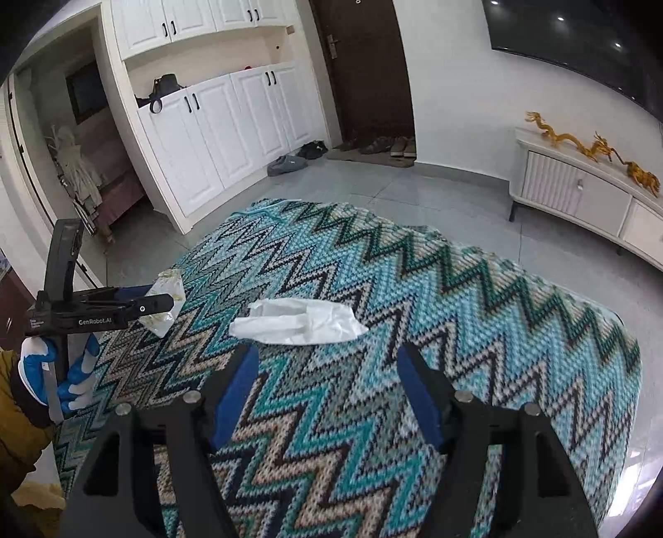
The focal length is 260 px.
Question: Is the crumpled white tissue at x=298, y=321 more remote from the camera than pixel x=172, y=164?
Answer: no

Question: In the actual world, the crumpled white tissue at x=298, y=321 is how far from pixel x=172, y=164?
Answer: 161.2 centimeters

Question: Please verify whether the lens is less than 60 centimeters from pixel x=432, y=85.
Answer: no

